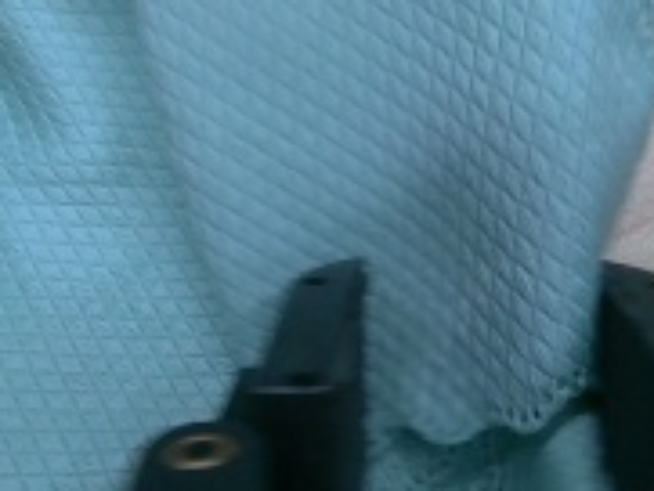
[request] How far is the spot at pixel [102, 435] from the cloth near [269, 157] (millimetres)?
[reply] 39 mm
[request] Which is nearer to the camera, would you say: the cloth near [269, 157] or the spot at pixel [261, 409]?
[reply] the spot at pixel [261, 409]
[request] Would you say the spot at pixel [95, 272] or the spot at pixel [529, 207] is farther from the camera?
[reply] the spot at pixel [95, 272]
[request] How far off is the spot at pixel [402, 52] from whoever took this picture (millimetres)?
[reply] 91 mm
